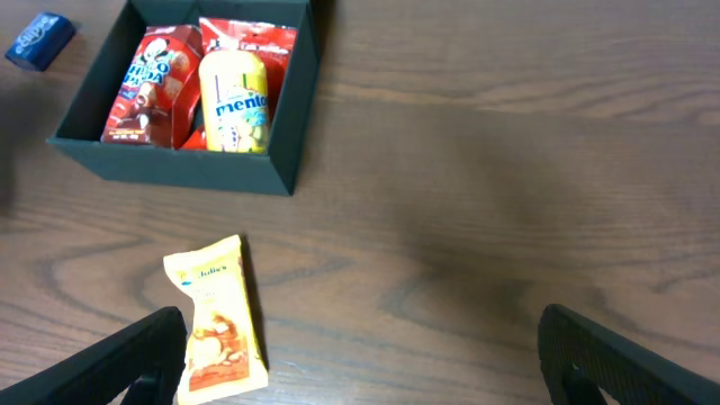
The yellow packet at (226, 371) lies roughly 23.4 centimetres from the fingertips.
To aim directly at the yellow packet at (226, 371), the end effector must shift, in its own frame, down.
